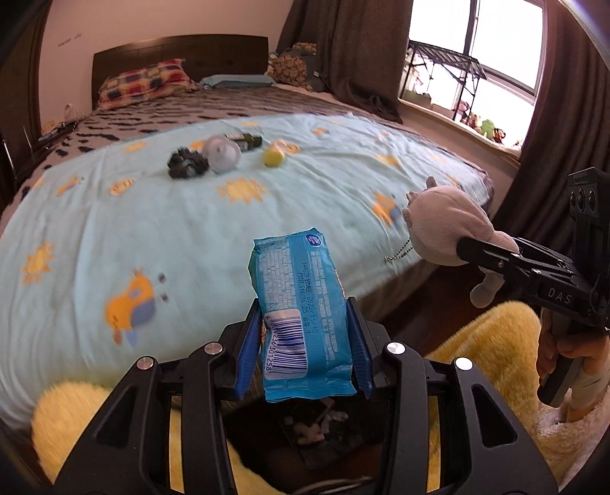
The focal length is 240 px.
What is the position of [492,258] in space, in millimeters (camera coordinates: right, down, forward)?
(135, 10, 130)

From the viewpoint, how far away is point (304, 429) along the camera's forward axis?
0.43 metres

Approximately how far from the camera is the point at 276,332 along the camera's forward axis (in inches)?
3.87

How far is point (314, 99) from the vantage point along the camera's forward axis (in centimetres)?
115.1

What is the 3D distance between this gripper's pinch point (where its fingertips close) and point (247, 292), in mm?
64

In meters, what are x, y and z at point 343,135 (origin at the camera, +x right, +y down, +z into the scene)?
(0.095, -0.274, 0.534)

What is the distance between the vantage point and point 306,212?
0.25 metres

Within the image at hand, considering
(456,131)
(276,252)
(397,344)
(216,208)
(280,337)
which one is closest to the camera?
(397,344)

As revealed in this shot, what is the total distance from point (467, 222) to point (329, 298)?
0.13 m

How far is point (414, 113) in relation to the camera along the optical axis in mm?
1136

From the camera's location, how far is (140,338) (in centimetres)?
12.7

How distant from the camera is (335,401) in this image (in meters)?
0.50

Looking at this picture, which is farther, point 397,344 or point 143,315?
point 143,315

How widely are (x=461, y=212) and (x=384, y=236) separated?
10.9cm

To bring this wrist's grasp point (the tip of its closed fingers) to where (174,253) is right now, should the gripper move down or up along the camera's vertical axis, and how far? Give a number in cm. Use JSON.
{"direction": "up", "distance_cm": 2.7}

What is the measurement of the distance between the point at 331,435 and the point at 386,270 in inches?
18.13

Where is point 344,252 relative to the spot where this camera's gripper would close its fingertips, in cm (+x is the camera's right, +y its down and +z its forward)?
(3.8, -2.8, 9.5)

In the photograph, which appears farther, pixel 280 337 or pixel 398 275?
pixel 398 275

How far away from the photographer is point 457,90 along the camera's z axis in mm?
1226

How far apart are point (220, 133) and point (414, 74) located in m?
1.64

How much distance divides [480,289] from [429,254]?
0.207 feet

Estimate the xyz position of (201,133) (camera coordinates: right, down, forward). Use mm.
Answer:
(-235, -252, 448)

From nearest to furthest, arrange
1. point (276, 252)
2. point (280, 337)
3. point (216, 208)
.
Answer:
1. point (280, 337)
2. point (276, 252)
3. point (216, 208)

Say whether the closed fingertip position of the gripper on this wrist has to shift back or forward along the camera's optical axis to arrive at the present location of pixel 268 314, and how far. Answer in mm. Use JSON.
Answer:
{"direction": "back", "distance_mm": 27}

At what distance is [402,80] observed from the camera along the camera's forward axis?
109.5cm

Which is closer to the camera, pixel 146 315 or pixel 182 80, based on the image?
pixel 146 315

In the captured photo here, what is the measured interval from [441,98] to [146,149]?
6.509 feet
